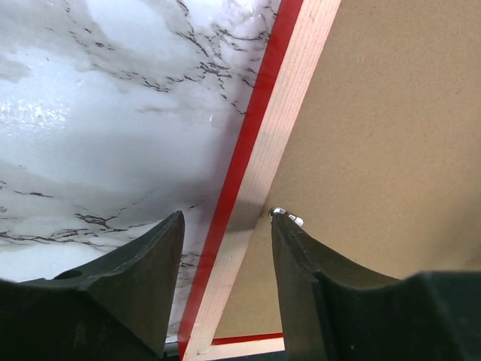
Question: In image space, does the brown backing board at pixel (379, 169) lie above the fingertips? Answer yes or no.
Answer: yes

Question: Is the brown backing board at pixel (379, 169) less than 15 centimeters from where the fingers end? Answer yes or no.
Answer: yes

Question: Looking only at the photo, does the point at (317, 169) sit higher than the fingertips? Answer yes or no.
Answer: yes

